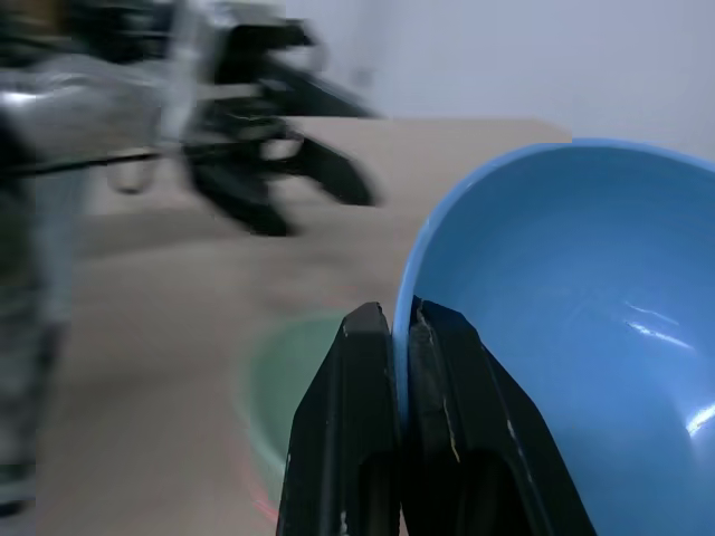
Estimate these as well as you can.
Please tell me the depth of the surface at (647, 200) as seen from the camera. 11.9 cm.
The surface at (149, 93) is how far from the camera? 27.8 cm.
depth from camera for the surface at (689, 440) 12.5 cm.
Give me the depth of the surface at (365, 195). 28.2 cm.
